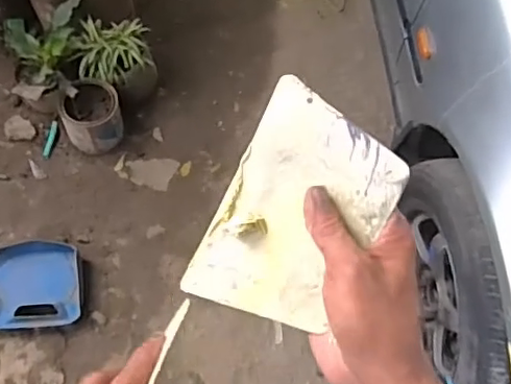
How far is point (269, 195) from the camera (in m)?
0.376
